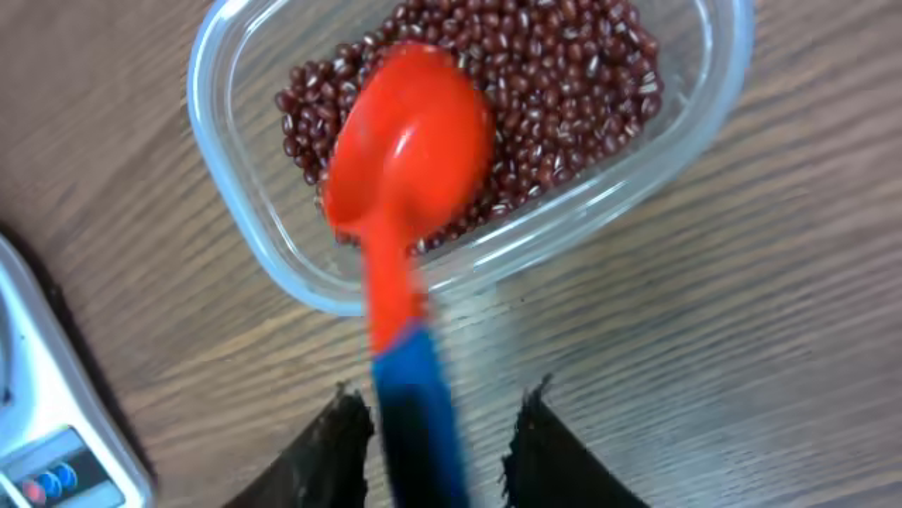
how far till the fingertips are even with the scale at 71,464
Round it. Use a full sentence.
The remaining forward travel before the fingers are even with the scale at 71,464 is 0.11 metres.
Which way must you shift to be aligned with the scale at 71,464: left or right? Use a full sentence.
In this image, the scale at 71,464 sits on the gripper's left.
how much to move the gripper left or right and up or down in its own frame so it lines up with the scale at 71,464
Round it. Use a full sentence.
Move the gripper 0.21 metres to the left and 0.14 metres down.
